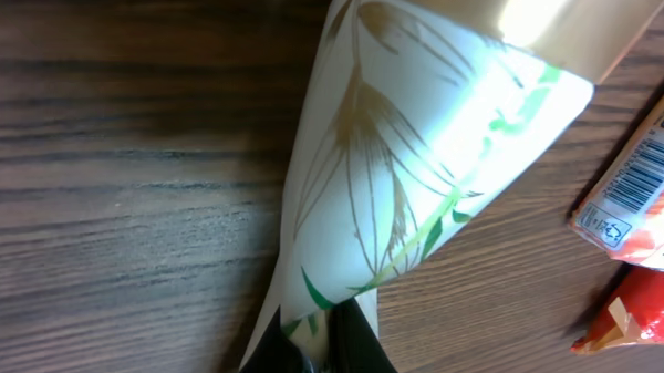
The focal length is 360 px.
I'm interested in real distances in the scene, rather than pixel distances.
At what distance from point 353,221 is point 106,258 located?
0.078 m

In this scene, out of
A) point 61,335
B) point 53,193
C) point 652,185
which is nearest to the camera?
point 53,193

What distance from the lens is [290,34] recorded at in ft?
0.282

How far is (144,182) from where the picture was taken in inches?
3.67

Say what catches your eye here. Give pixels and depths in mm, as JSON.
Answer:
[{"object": "tube", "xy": [417, 151], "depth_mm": 65}]

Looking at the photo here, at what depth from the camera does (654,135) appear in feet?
0.428

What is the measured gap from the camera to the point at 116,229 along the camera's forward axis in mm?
98

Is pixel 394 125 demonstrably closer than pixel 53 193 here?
Yes

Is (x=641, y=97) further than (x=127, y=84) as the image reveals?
Yes

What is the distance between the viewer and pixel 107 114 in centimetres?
8.2

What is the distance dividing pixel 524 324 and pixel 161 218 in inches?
7.51

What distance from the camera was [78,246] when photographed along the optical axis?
0.096 meters

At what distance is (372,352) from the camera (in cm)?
6.3

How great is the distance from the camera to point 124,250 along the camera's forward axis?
101 millimetres

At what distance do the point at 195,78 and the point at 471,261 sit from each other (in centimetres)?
12.8

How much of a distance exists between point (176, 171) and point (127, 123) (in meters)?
0.017

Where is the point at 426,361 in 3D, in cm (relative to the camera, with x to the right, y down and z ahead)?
(4.8, 8.9, 18.4)

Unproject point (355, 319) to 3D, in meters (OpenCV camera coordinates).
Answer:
(0.005, 0.028, 0.076)
